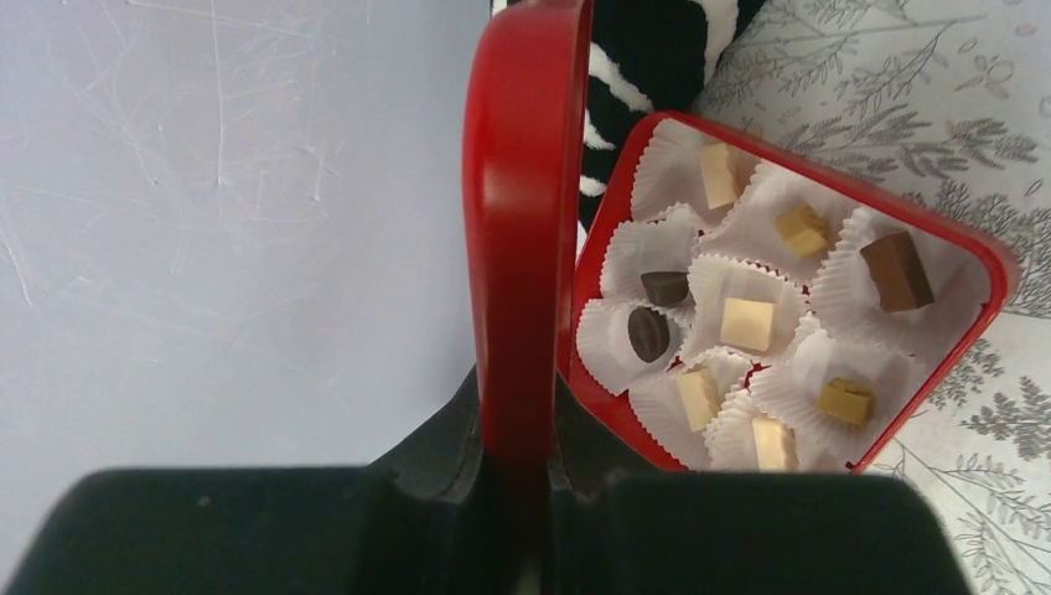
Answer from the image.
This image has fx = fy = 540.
A gripper sweeps horizontally across the image from the right edge to the left edge. Which does it pass first, the lid or the white paper cup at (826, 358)?
(a) the white paper cup (b) the lid
a
Seen from behind a backlit sign showing this photo, does the white paper cup appear to the right or left of the lid?
(a) left (b) right
a
Would it be a mistake to say the lid is farther from the camera than the white paper cup?
(a) no (b) yes
b
Which of the lid or the white paper cup could a straight wire from the camera reach only using the longer length?
(a) the white paper cup (b) the lid
a
In a y-up frame laid over the photo, is the y component of the offset vector from the white paper cup toward the lid positive or negative?
(a) negative (b) positive
b
